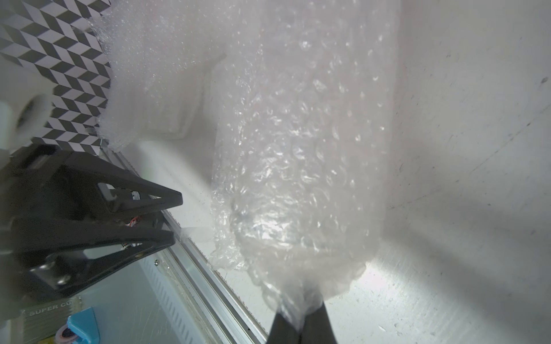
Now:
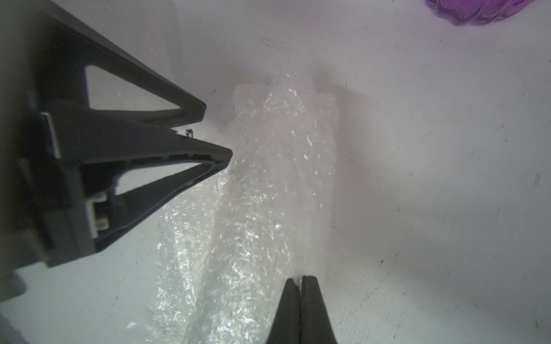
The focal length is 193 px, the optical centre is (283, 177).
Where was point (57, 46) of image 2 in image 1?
moved
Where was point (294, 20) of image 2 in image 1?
out of view
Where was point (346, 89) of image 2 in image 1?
out of view
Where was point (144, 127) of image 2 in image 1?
moved
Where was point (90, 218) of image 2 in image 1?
moved
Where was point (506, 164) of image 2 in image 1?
out of view
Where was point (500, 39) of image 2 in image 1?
out of view
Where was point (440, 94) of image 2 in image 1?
out of view
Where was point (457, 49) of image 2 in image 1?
out of view
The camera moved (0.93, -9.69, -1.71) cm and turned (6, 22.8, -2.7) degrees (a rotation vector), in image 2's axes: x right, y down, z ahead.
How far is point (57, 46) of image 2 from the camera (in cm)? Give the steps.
In image 1: it moved, so can't triangulate
Depth ~ 8.4 cm
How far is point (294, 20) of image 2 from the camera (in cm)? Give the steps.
In image 1: out of view, so can't triangulate
Depth ~ 21.8 cm
